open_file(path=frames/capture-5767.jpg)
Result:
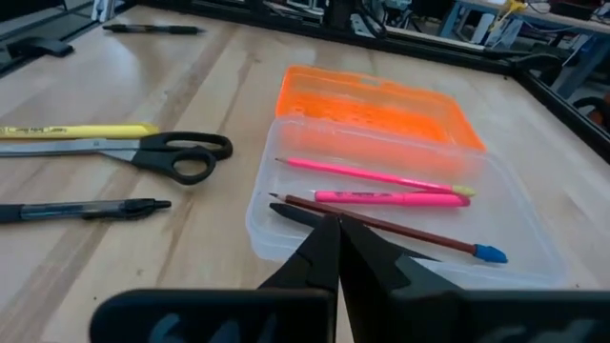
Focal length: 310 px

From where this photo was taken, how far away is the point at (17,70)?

32.1 cm

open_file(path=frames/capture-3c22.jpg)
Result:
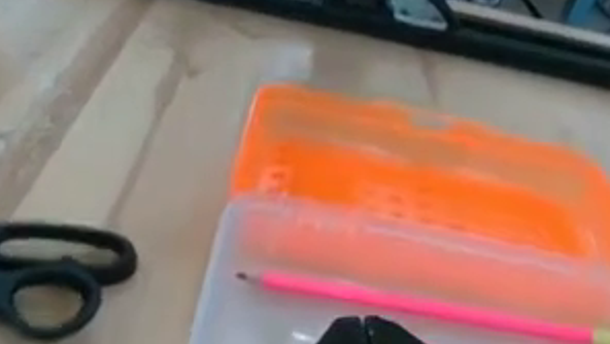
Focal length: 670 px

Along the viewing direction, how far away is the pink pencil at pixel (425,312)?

29.8 cm

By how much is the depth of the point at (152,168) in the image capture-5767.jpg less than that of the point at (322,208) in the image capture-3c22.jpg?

5.6 cm

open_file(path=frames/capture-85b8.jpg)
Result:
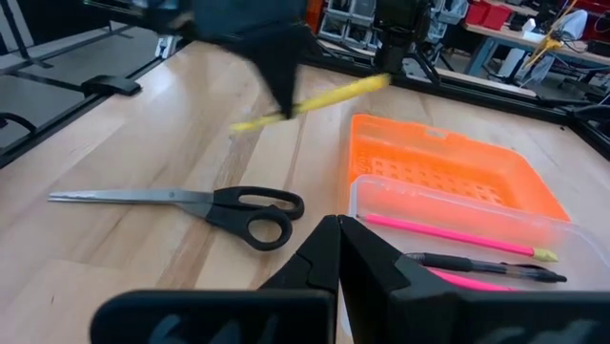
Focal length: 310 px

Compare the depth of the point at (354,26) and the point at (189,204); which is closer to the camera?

the point at (189,204)

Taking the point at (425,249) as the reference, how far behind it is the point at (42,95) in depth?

154.9 cm

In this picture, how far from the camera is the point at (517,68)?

309.7 cm

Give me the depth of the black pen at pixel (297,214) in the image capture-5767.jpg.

23.2 cm

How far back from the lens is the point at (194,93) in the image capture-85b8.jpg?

39.8 cm

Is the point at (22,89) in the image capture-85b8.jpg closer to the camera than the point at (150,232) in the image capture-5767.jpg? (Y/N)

N

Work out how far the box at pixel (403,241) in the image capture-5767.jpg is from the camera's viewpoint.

24.0 cm

